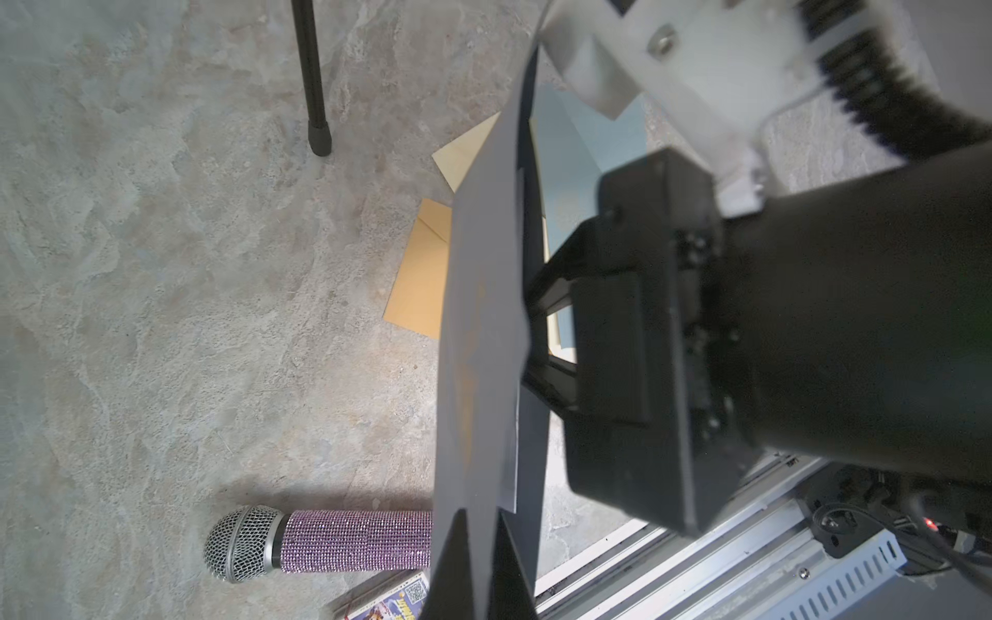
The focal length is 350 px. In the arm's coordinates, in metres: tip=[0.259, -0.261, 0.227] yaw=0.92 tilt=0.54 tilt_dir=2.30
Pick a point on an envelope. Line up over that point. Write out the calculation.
Envelope: pixel (415, 304)
Spot straight below the gripper: (456, 402)
Error right in the image ~ -0.035 m
Error up in the image ~ 0.081 m
Image right, in the arm's axes = (cos(yaw), sin(yaw)) = (cos(0.92), sin(0.92)) = (0.606, 0.796)
Image up, in the arm's axes = (-sin(yaw), cos(yaw)) = (-0.796, 0.606)
Move = error right * image right + error up * image up = -0.035 * (0.606, 0.796) + 0.081 * (-0.796, 0.606) = (-0.086, 0.021) m
Goal = tip + move = (0.259, -0.261) + (-0.086, 0.021) = (0.173, -0.240) m
Distance to move = sqrt((-0.086)**2 + 0.021**2) = 0.089 m
Lined up before moving (within 0.02 m)? 0.089 >= 0.02, so no
